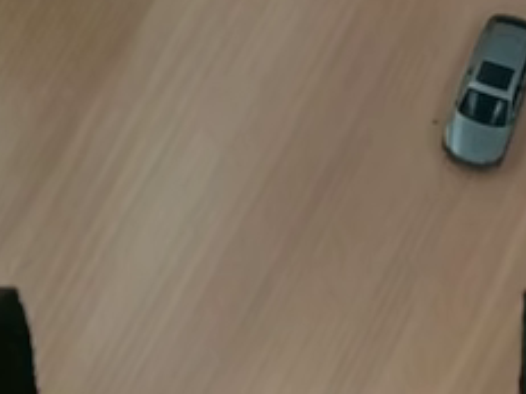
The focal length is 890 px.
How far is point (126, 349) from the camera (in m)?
0.356
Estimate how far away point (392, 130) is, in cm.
37.6
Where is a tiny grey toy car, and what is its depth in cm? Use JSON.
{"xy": [508, 51], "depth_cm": 36.0}
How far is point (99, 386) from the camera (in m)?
0.352
